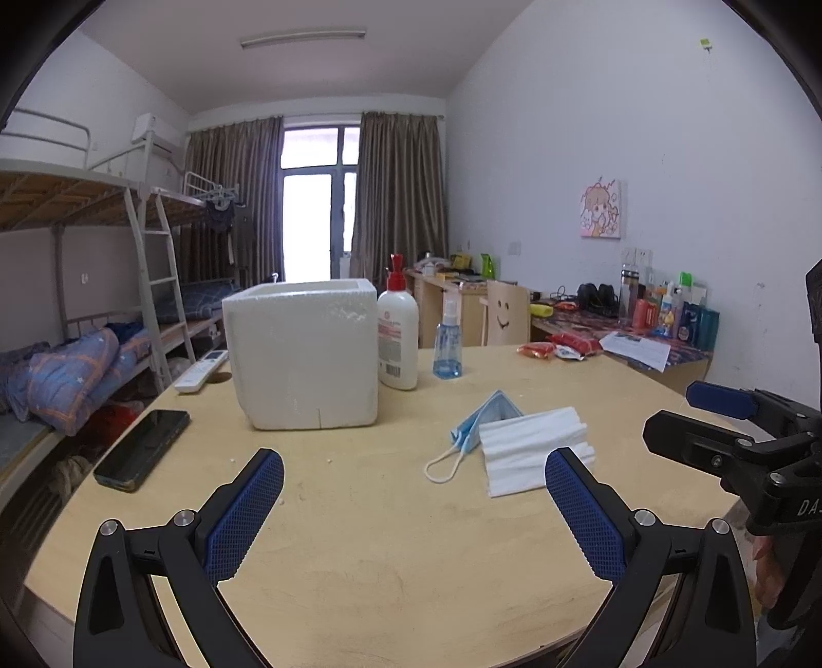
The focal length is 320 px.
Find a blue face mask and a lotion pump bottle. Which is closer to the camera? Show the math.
Blue face mask: pixel (488, 418), depth ~ 33.5 cm
Lotion pump bottle: pixel (397, 339), depth ~ 44.6 cm
Compare the depths: 33.5 < 44.6
Closer: blue face mask
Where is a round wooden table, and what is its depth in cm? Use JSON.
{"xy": [391, 555], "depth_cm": 19.7}
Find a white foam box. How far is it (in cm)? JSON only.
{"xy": [303, 355], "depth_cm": 32.6}
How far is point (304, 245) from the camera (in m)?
3.50
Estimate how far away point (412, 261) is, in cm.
362.6
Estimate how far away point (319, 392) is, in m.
0.34
